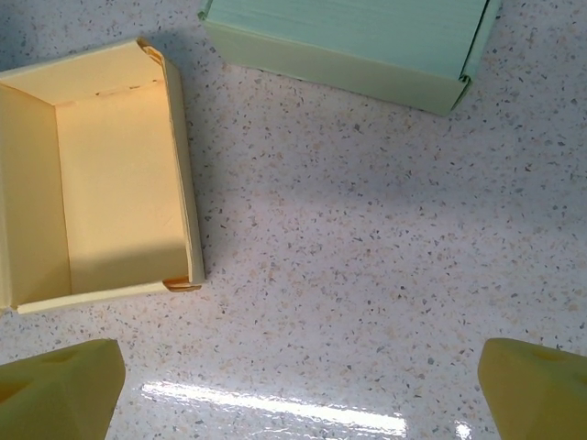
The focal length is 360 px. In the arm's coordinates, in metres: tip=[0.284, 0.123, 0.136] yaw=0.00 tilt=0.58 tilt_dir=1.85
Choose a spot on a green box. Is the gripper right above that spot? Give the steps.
Green box: at (367, 37)
Where the gripper would land: (335, 300)
Offset right in the image ≈ 0.022 m
Offset up in the image ≈ 0.136 m
Image right, in the arm's axes = (cos(yaw), sin(yaw)) = (cos(0.00), sin(0.00)) = (1.000, 0.000)
Image up, in the arm's axes = (-sin(yaw), cos(yaw)) = (0.000, 1.000)
Move = offset right · image right + offset up · image up = 0.022 · (1.000, 0.000) + 0.136 · (0.000, 1.000) = (0.022, 0.136) m
Goal = tip + move = (0.284, 0.123) + (0.022, 0.136) = (0.306, 0.259) m
Distance to move = √(0.022² + 0.136²) = 0.138 m
Lined up (within 0.02 m)? 0.138 ≥ 0.02, so no
